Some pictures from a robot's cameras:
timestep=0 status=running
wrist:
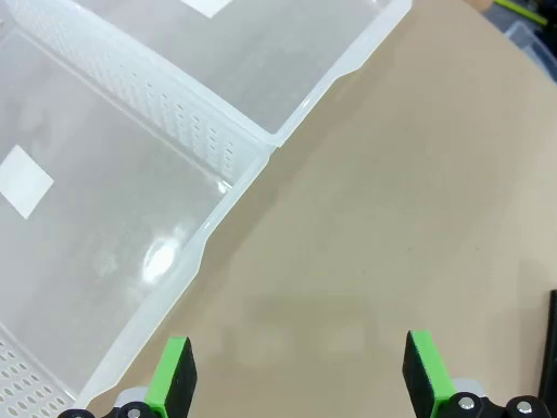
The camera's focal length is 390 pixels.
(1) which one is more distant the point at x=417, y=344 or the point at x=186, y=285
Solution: The point at x=186, y=285
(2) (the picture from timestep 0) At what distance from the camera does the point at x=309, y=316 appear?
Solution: About 258 mm
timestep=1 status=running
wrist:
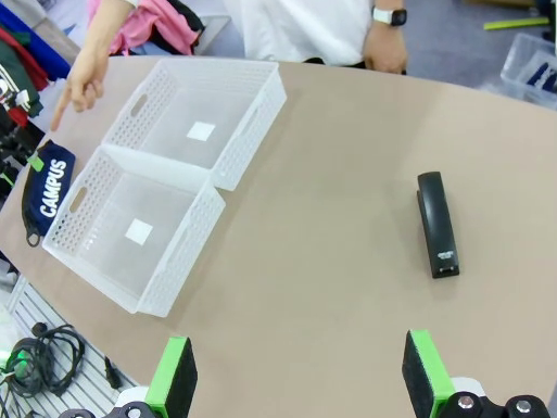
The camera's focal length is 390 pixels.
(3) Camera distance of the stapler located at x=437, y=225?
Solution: About 414 mm
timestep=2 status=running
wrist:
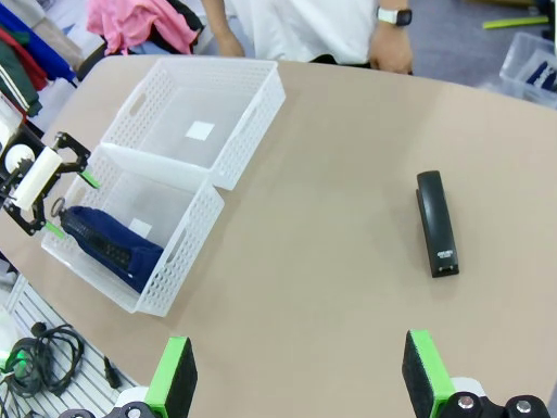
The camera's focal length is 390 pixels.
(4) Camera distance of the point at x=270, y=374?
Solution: About 448 mm
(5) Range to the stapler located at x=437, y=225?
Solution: About 413 mm
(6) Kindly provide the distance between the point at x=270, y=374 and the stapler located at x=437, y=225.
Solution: About 263 mm
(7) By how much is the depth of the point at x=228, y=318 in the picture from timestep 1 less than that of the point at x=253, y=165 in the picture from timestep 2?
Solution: 103 mm
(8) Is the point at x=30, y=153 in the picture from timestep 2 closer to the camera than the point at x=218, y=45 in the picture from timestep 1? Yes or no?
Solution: Yes
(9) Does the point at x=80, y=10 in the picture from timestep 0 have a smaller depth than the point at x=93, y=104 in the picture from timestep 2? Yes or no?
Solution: Yes
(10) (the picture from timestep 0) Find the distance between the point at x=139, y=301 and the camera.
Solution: About 243 mm
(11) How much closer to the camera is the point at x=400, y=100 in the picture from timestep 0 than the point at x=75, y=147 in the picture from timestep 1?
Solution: 553 mm
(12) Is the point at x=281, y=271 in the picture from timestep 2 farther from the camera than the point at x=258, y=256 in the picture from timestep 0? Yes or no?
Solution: Yes
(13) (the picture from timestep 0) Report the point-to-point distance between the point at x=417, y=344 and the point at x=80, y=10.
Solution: About 254 mm
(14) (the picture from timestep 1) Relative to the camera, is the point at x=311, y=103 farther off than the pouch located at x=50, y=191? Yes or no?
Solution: No
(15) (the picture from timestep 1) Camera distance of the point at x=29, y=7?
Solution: About 2460 mm
